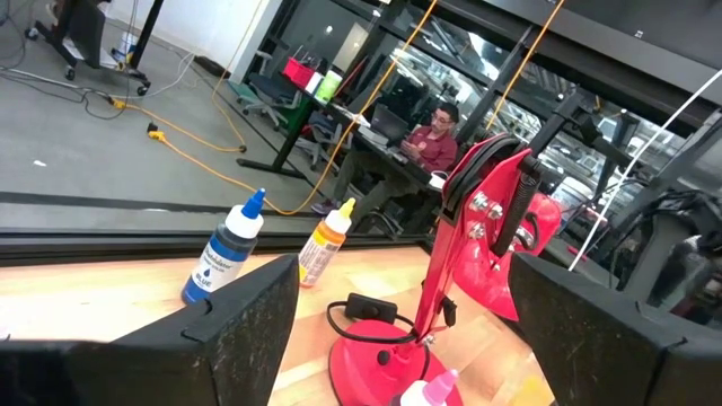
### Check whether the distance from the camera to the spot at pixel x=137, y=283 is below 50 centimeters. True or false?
true

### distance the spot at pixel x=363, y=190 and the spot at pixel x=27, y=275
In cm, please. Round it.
~283 centimeters

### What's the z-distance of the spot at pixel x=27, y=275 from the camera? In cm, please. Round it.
~25 centimeters

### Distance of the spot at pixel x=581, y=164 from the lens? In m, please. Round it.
~2.66 meters

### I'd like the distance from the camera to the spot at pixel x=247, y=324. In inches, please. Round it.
~3 inches

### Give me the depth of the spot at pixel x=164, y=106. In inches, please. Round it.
~113 inches

